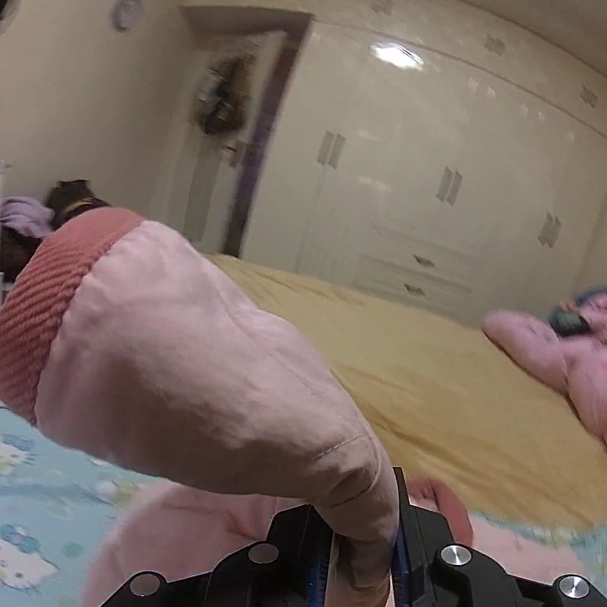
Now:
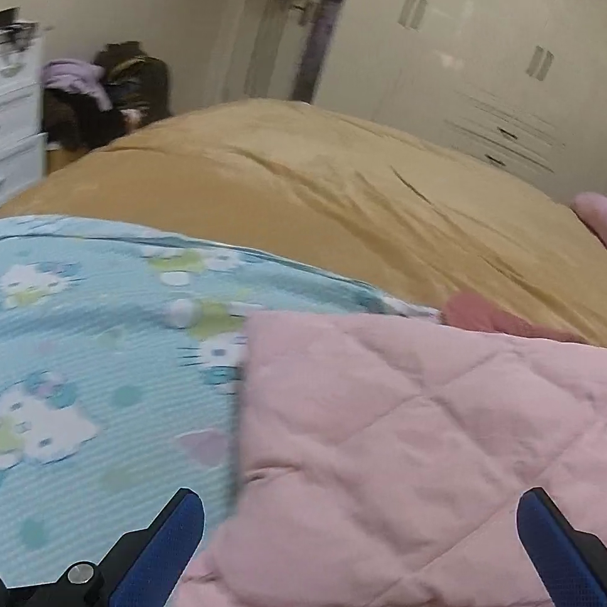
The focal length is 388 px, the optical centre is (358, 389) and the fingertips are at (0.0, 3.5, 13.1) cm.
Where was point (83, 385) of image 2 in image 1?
[42, 539]
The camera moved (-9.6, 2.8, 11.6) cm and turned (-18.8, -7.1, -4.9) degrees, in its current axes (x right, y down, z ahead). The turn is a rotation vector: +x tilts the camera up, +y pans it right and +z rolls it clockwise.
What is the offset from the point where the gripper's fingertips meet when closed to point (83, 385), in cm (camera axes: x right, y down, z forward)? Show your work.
Match in image 1: (42, 539)
Lens distortion: too large to triangulate
Estimated depth ≈ 22.9 cm
Right of the camera ≈ -19.9 cm
Down from the camera ≈ -0.3 cm
From the fingertips = (right, down, depth) - fingertips = (-19.9, -0.3, 22.9) - (0.0, 3.5, 13.1) = (-19.9, -3.8, 9.8) cm
If I closed now, would that point be between the fingertips? no
